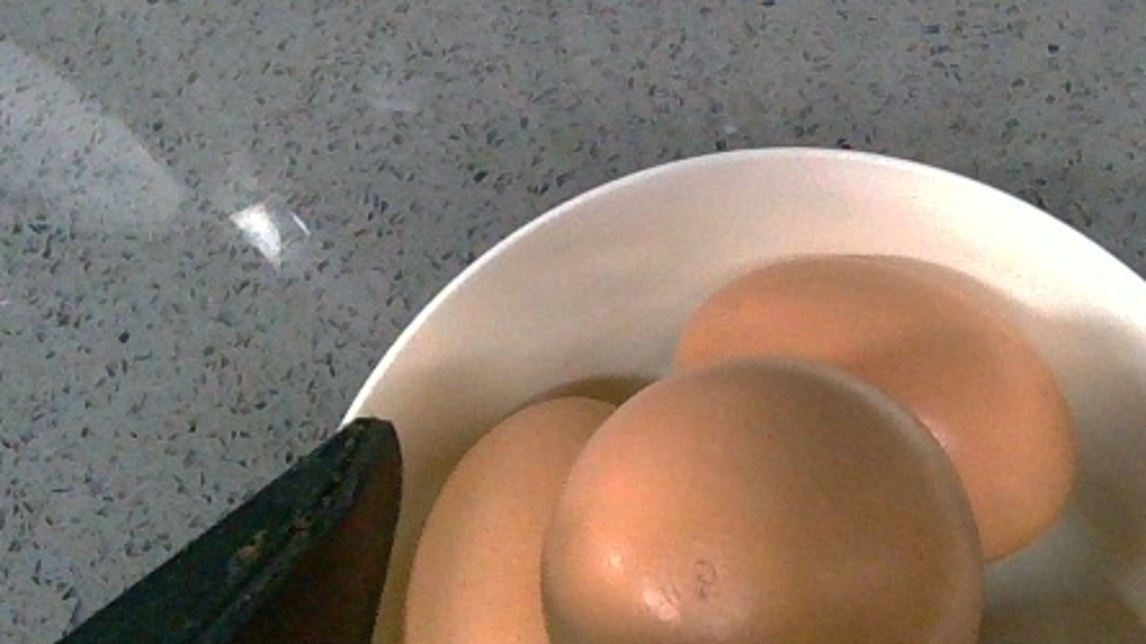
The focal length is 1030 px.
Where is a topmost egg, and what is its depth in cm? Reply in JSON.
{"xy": [766, 611], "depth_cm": 8.2}
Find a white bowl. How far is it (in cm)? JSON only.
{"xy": [1124, 341], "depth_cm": 12.6}
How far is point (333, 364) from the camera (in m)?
0.183
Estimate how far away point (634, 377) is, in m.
0.145
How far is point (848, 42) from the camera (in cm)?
21.1
